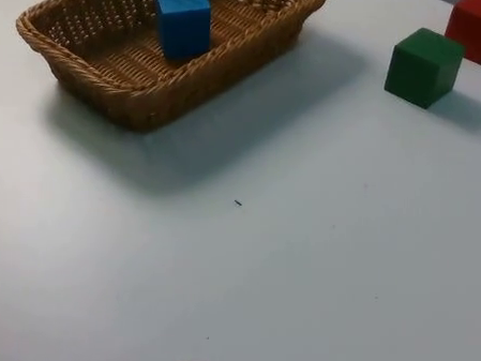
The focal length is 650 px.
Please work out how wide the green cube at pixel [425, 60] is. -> 6.5 cm
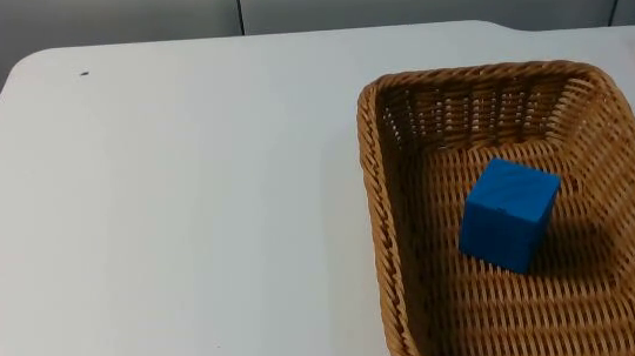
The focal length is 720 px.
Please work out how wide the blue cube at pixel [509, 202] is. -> 5.4 cm
